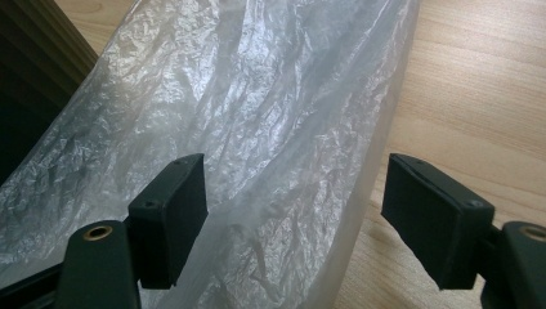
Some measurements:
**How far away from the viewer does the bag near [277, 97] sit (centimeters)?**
Around 14.8 cm

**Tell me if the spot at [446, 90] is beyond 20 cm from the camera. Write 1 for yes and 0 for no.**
0

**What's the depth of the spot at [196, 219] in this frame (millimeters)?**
Around 89 mm

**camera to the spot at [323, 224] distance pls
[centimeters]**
Around 11.4 cm

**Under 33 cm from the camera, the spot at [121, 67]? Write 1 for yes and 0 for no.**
1

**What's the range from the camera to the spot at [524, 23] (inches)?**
Around 5.8 in

